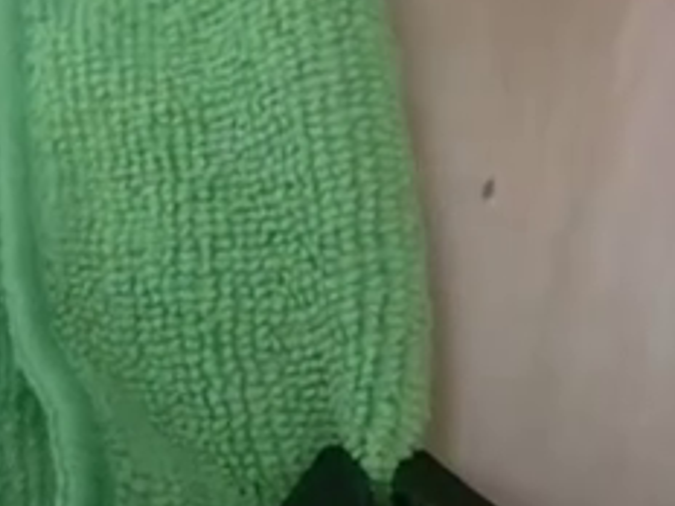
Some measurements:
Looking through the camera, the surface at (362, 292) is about 11.1 cm away.
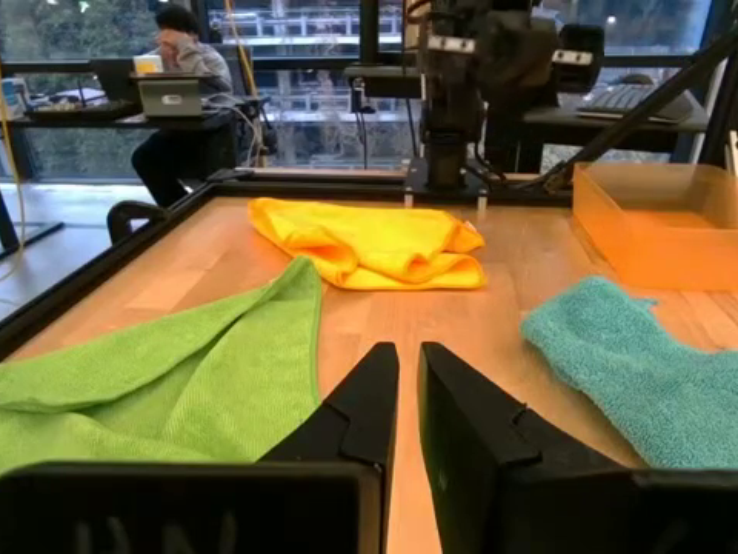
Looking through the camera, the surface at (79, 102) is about 216.4 cm away.
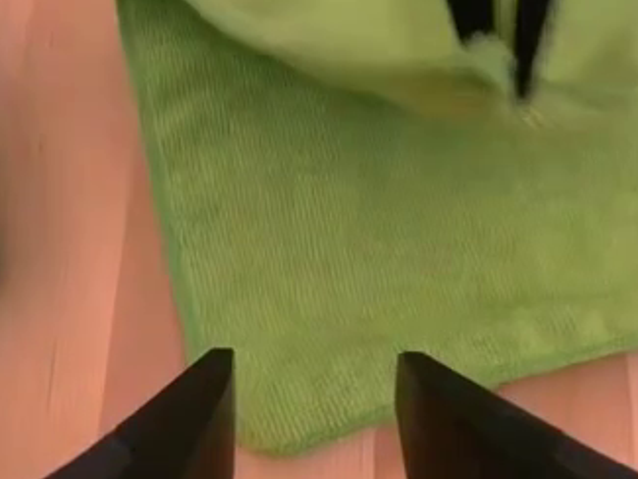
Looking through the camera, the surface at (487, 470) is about 7.0 cm away.
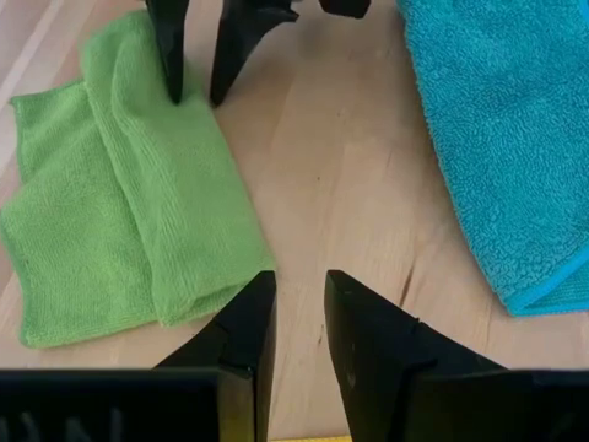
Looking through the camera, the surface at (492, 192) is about 21.1 cm away.
